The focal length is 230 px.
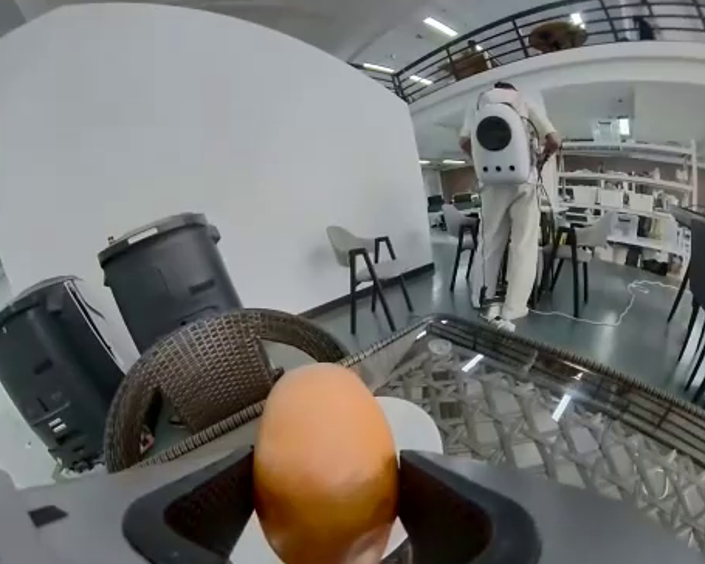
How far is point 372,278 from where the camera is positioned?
1.48 metres

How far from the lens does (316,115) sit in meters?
1.84

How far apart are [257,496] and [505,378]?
0.956 ft

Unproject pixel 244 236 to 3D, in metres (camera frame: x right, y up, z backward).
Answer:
(-0.785, 0.358, -1.634)

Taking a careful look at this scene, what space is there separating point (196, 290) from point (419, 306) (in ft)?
5.54

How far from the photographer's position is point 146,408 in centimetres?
34.6

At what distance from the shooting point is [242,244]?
5.362 ft

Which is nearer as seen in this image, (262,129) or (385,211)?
(262,129)

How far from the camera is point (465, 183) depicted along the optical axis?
310.86 inches

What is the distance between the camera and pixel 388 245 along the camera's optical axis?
184.9 cm

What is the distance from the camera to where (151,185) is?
3.972 feet

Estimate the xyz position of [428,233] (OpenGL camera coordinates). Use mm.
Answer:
(908, 599, -2821)

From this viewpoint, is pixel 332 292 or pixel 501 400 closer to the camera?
pixel 501 400

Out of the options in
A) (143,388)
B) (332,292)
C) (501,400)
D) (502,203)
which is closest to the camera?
(501,400)

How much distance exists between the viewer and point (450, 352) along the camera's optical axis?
307 millimetres

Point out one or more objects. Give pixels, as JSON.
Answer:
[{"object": "food", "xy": [324, 470]}, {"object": "plate", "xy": [431, 426]}]

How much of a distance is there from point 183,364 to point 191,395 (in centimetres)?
8.0

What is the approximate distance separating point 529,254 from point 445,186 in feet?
27.57
